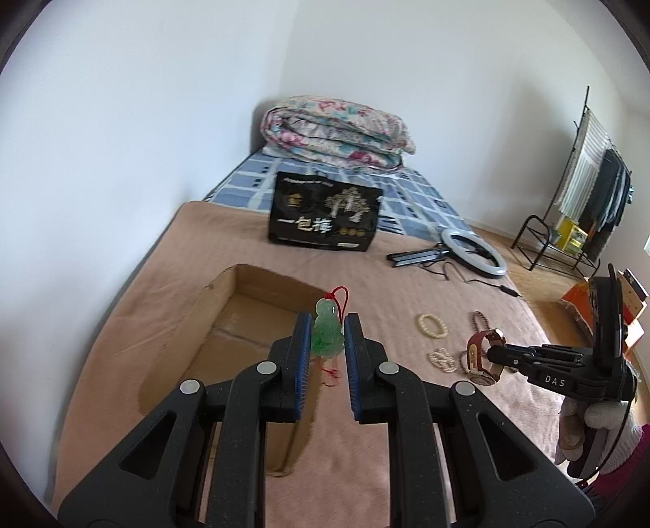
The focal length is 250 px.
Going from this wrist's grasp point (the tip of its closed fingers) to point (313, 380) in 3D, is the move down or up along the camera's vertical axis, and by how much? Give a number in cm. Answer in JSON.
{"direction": "down", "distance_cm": 11.4}

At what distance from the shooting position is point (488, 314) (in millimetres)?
486

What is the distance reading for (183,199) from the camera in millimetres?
554

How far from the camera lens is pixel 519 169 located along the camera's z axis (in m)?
1.551

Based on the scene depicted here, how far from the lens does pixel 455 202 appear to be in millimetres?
1787

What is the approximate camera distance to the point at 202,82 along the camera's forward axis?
1.485 feet

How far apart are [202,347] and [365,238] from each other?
401 millimetres

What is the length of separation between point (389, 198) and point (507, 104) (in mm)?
1484

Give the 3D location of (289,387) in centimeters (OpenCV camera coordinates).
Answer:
(-1.1, 3.9, 6.7)

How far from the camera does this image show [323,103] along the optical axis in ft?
3.249

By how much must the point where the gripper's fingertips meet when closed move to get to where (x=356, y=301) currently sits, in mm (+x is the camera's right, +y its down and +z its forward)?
(55, 48, 315)

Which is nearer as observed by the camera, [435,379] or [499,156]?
[435,379]

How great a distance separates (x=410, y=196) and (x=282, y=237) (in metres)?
0.749

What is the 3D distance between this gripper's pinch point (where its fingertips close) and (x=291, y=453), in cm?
20.6

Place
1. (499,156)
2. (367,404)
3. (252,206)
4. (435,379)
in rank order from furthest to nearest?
(499,156)
(252,206)
(435,379)
(367,404)

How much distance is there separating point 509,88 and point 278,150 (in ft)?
5.884

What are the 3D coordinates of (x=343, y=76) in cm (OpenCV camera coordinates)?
(10.9, -112.8, 127.9)

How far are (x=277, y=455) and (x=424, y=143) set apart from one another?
181.9 cm

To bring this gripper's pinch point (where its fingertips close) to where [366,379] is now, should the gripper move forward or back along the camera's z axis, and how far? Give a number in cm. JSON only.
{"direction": "back", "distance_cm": 5.8}

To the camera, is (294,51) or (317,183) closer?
(317,183)

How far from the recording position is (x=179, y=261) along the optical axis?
0.419 metres

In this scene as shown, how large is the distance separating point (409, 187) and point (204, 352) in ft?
3.845

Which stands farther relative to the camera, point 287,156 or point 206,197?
point 287,156

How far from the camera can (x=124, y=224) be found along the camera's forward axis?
1.082 feet

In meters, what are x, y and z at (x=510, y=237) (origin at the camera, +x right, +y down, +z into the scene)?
(1.781, -0.181, 1.935)

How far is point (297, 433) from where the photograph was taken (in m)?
0.235

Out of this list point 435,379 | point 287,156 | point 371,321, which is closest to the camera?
point 435,379
